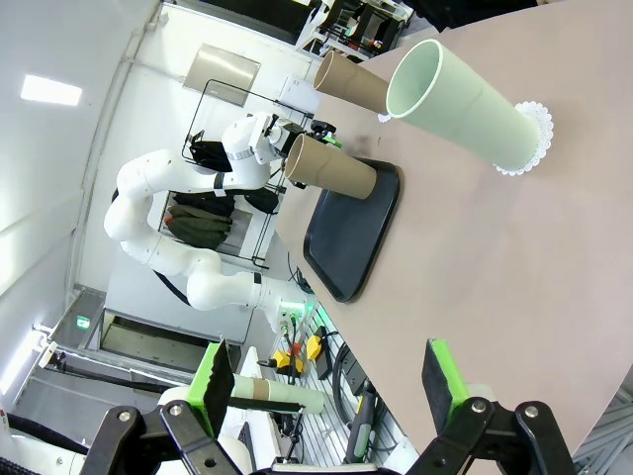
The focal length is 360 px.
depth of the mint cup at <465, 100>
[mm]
282 millimeters

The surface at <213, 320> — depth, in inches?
181.1 inches

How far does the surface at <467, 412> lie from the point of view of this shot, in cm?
9.0 centimeters

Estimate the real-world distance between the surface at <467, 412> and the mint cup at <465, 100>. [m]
0.276 meters

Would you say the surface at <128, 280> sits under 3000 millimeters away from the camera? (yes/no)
no

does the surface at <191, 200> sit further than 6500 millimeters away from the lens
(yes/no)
no

